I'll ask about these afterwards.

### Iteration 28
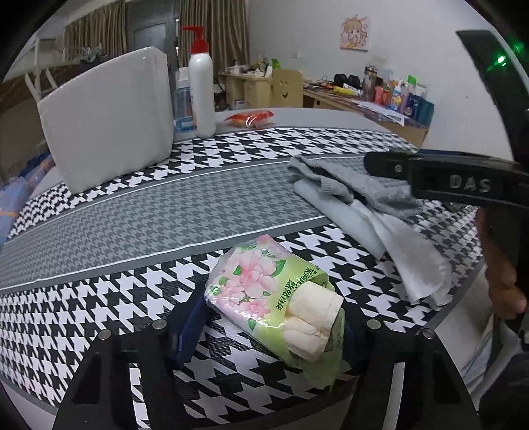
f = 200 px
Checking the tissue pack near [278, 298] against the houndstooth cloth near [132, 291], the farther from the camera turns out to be the houndstooth cloth.
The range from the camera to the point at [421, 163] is 69 millimetres.
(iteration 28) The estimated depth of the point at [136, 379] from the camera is 78 millimetres.

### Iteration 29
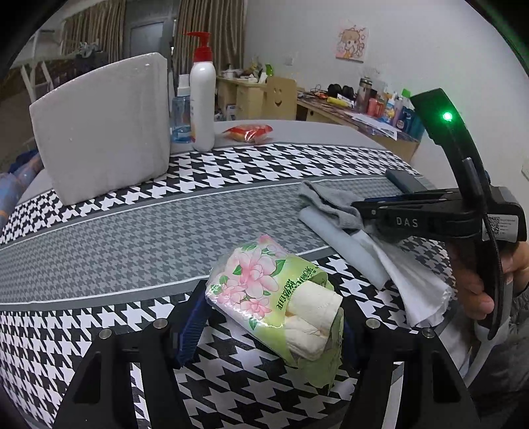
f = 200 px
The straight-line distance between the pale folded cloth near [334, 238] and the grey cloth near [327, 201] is 40 millimetres.
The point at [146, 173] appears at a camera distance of 219 millimetres.
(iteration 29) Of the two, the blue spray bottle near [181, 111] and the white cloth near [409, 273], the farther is the blue spray bottle.
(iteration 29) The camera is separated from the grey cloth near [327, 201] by 197 millimetres.
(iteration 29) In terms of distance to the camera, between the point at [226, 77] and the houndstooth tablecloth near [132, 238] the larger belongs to the point at [226, 77].
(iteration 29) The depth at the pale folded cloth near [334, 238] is 180 millimetres.
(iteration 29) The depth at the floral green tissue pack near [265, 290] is 97 millimetres.
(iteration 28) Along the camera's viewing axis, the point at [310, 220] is 175 millimetres out.
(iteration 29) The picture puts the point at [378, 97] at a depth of 891 millimetres.
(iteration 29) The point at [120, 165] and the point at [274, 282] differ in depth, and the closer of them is the point at [274, 282].
